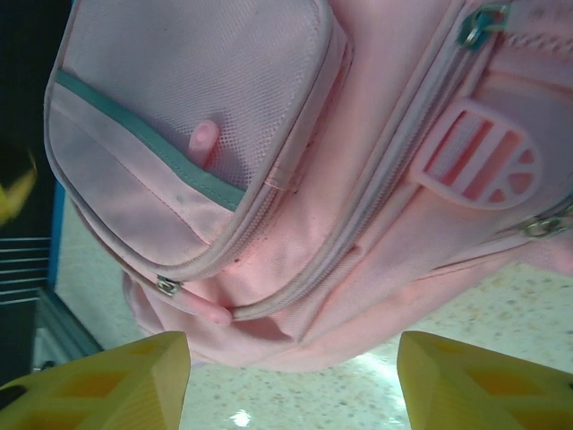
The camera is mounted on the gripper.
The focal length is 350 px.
Looking at this photo, what's the depth of the striped rubber badge at (488, 161) in inches? Leave out the unit.
4.7
Estimate how far from the lens the surface at (397, 329) is. (Unit: inches) Leave out the unit.
6.6
Looking at this photo, what's the depth of the surface at (64, 202) in inches? Leave out the unit.
21.9
Find the distance between the surface at (523, 229) and the camera. (Unit: inches) Leave out the unit.
5.1
From the camera's point of view, is the surface at (458, 299) or the surface at (21, 353) farther away?
surface at (21, 353)
Depth to the surface at (160, 204), please. (Unit: inches) Leave out the unit.
6.5
